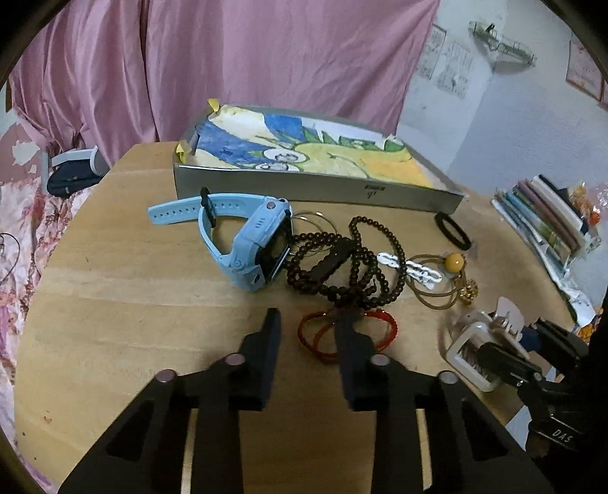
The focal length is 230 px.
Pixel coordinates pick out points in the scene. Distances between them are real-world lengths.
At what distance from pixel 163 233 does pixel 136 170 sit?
0.418 ft

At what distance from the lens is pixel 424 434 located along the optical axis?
0.094 meters

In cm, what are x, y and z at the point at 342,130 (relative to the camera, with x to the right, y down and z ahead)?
(7.0, -23.9, 39.3)

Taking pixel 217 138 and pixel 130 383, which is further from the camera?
pixel 217 138

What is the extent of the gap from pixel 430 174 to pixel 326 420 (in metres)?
0.368

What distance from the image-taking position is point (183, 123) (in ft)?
2.042

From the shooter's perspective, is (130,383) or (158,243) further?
(158,243)

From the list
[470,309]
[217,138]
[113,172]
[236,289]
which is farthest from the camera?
[217,138]

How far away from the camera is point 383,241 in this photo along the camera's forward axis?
0.206 m

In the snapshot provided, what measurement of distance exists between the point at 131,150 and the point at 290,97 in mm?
616

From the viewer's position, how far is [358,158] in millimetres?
329

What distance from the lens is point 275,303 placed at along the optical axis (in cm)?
13.9

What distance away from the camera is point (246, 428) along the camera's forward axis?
87 millimetres

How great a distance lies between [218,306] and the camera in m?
0.128

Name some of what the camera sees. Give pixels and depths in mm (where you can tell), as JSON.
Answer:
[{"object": "yellow bead", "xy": [454, 261], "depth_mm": 177}, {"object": "tray", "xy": [304, 190], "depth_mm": 204}, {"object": "red bracelet", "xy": [380, 331]}]

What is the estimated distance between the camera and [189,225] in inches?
6.55

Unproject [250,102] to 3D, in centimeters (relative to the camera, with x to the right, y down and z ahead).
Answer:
(-19.1, -53.3, 66.7)
